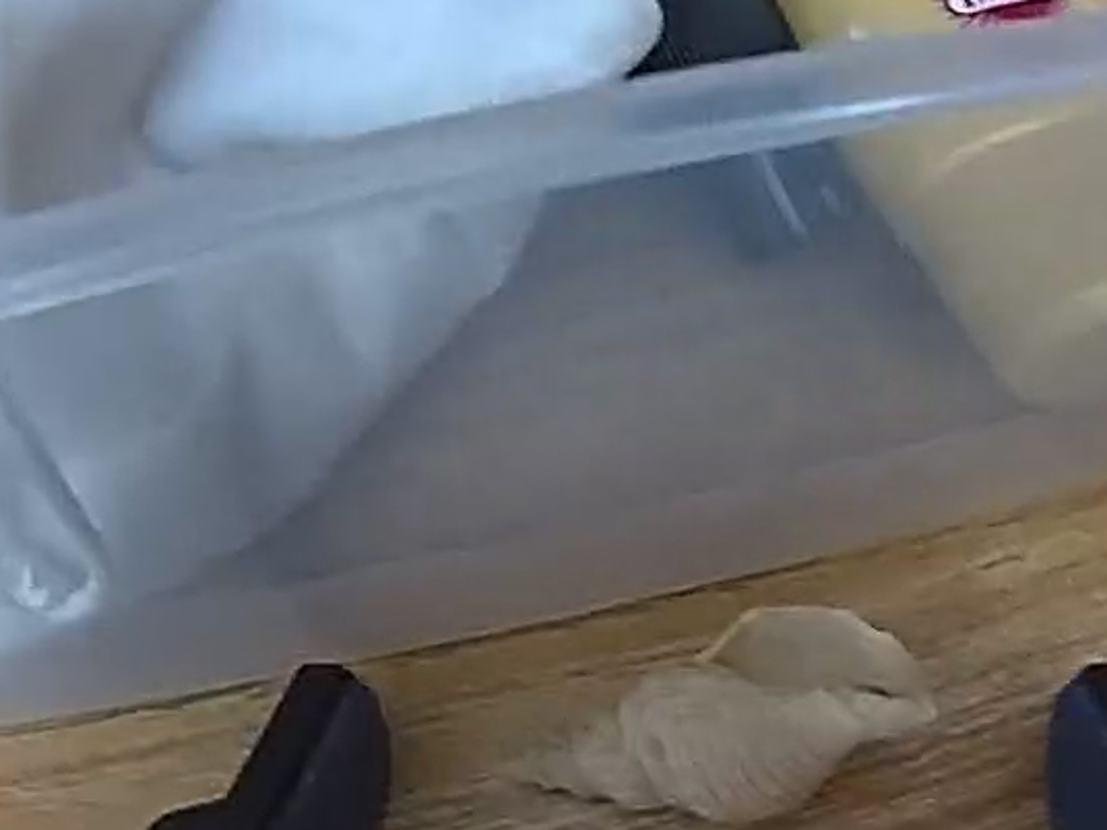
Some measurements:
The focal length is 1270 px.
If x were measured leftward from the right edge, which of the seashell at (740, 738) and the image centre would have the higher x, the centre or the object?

the centre

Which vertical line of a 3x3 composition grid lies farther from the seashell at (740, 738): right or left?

left

